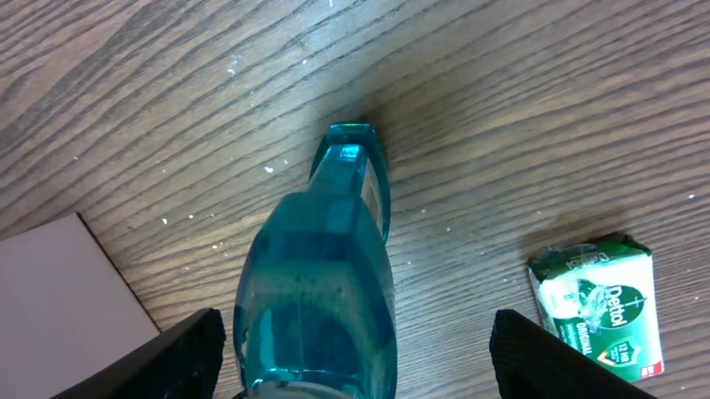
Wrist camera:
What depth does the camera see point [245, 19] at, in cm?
17.3 centimetres.
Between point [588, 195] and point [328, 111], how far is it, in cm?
14.8 centimetres.
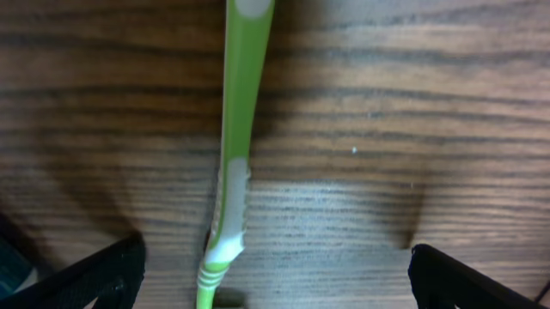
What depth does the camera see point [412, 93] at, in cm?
7.4 centimetres.
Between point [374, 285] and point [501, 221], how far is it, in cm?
5.1 centimetres.
